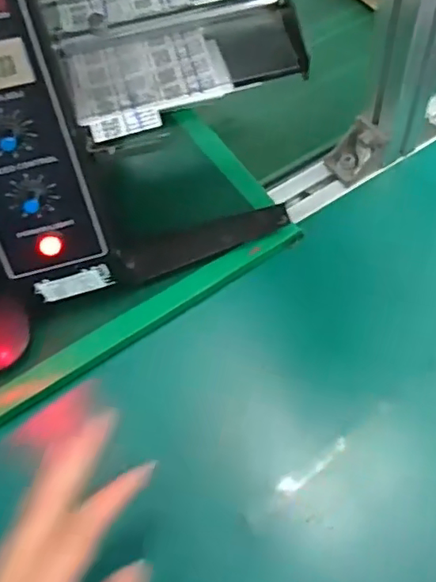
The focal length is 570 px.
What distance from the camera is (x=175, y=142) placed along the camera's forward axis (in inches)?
18.74

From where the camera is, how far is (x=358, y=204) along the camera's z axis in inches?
18.73

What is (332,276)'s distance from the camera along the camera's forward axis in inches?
17.98

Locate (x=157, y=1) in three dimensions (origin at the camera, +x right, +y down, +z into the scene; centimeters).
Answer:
(-4.0, -18.8, 35.0)

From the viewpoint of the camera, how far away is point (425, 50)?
37.4 cm

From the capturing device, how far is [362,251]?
1.522ft

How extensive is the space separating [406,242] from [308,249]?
8.3 cm

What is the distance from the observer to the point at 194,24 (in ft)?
1.14

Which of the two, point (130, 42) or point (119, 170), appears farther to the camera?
point (119, 170)

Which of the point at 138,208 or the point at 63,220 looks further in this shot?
the point at 138,208

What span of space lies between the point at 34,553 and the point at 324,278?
265 millimetres

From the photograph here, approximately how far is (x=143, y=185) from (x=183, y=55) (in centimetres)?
15.2

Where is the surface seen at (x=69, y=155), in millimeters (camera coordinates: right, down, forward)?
(-87, -81, 336)

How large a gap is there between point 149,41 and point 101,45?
3.0cm

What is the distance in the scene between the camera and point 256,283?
45.2 cm

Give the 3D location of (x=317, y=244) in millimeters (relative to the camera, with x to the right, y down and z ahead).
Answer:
(83, -40, 464)

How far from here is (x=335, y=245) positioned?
0.47 metres

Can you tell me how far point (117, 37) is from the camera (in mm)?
345

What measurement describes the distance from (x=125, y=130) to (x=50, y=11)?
0.10m

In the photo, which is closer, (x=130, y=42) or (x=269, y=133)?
(x=130, y=42)

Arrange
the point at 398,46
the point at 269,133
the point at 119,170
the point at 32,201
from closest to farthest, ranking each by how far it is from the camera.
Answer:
the point at 32,201
the point at 398,46
the point at 119,170
the point at 269,133

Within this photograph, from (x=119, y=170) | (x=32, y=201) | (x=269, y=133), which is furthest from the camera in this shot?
(x=269, y=133)

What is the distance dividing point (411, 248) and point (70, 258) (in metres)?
0.27
